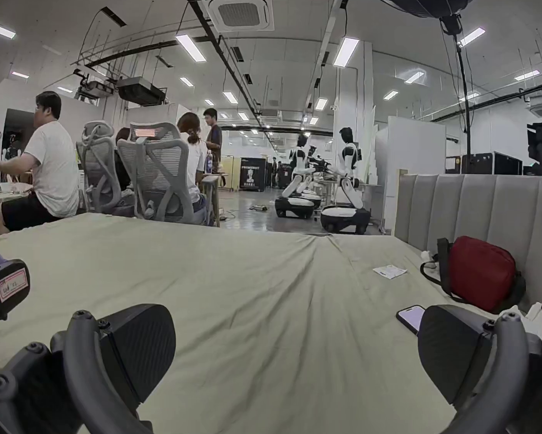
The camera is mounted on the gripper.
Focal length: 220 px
Operator: Compared with the spot at <403, 34>, is the spot at <238, 170> farther from the camera? Return a boolean.
Robot: True
Operator: Find the distance between the spot at <187, 359> and the spot at <238, 170>. Measure in m.
Robot: 6.87m
Operator: If you stretched a string from the spot at <252, 29> straight to the spot at <332, 380>, how long would it be? Measure in m.
Robot: 4.12m
Operator: What distance is the spot at <375, 176> from the camera at? Measure in m.
Robot: 3.29m
Operator: Say which is nearer to the lens: the spot at <332, 380> or the spot at <433, 112>.
Robot: The spot at <332, 380>
Operator: How much greater is the camera distance to the spot at <252, 29> than to the spot at <187, 359>? Measure in m.
Robot: 2.41m
Operator: The spot at <403, 34> to the spot at <433, 112>, how far? Measure in m.
Robot: 3.12m
